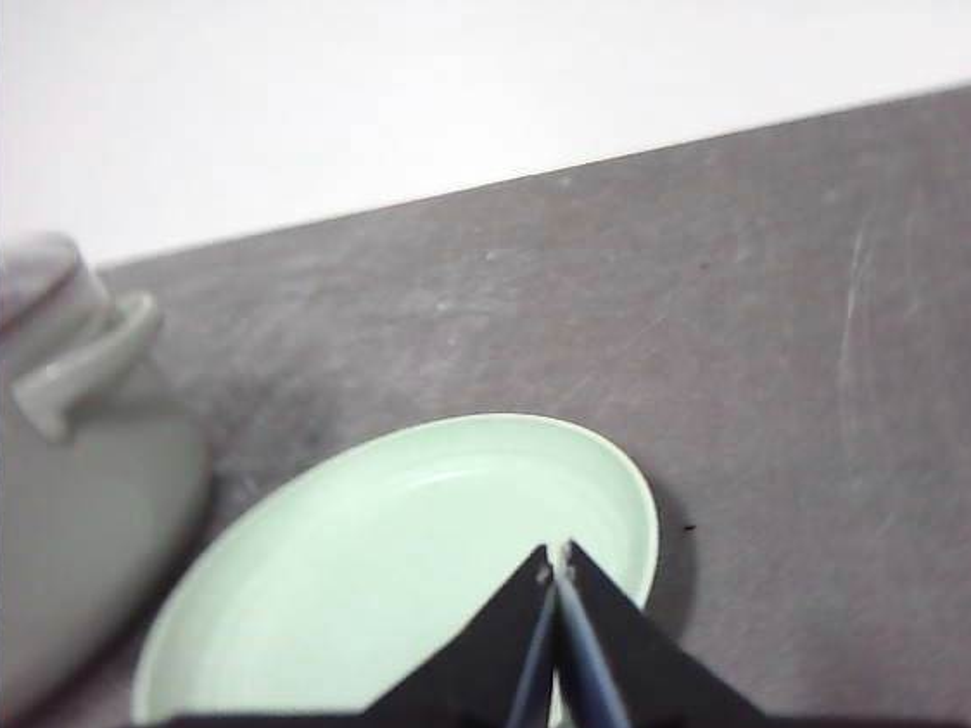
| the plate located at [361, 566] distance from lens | 34 centimetres. |
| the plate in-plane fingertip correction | 8 centimetres left / 11 centimetres down. |
